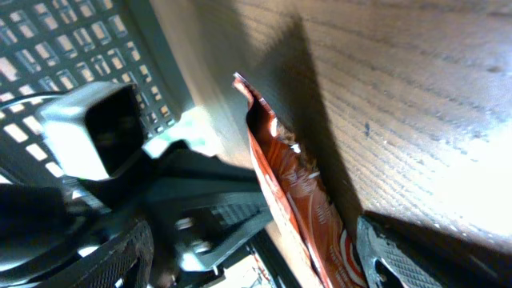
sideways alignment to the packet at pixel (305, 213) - 1.9 cm right
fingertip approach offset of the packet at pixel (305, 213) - 0.6 cm
